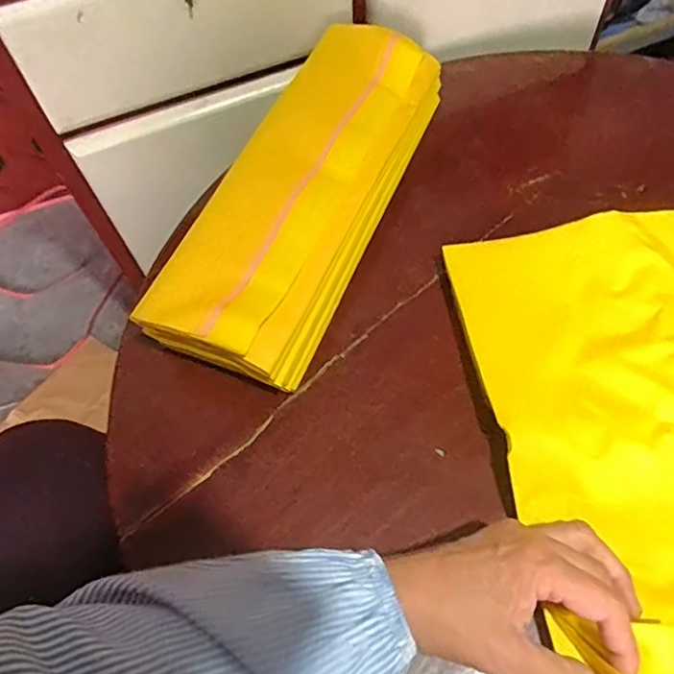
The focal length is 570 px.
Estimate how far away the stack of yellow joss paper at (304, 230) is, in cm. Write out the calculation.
Edge pixels: (377, 25), (209, 361)
Physical size ≈ 31.9 cm
Size in pixels = sqrt((377 - 209)^2 + (361 - 25)^2) = 376 px
Depth = focal length * physical size / size in pixels = 570 * 31.9 / 376 = 48.4 cm
